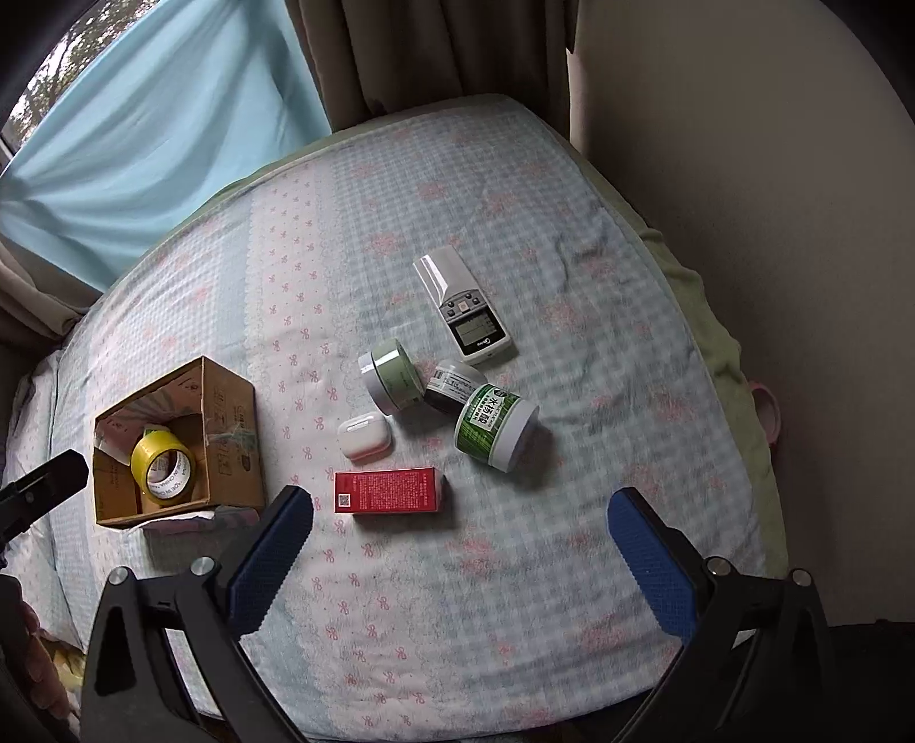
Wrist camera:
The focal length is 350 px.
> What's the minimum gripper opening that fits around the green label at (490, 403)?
~3.3 cm
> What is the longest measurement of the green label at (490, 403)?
~6.4 cm
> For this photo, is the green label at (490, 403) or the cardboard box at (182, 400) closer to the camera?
the green label
